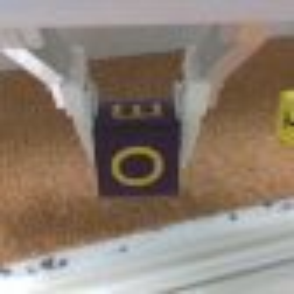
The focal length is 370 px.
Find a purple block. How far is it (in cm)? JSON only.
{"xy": [138, 145], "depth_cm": 15.8}
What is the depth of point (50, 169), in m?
0.25
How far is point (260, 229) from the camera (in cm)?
21.0
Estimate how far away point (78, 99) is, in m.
0.14
